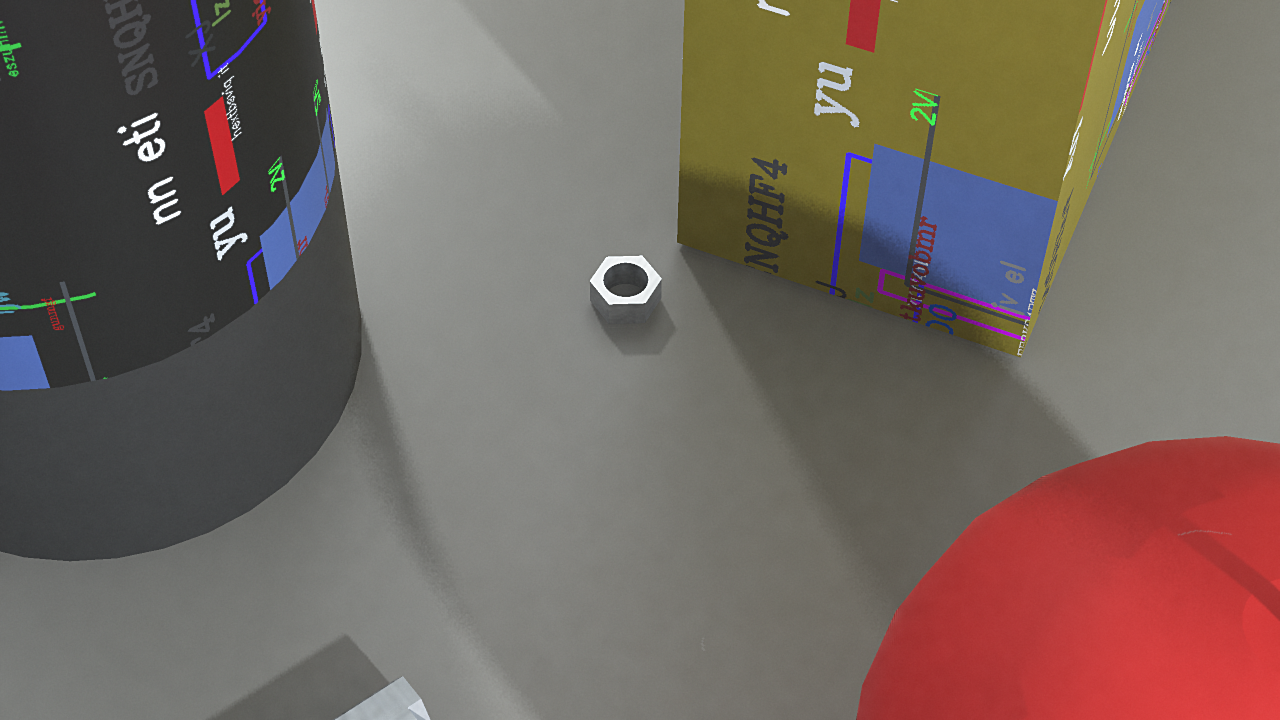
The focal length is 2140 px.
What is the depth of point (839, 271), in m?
0.329
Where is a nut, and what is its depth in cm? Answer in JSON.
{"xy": [625, 274], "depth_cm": 33.4}
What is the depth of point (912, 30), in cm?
28.6
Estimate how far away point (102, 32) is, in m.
0.232
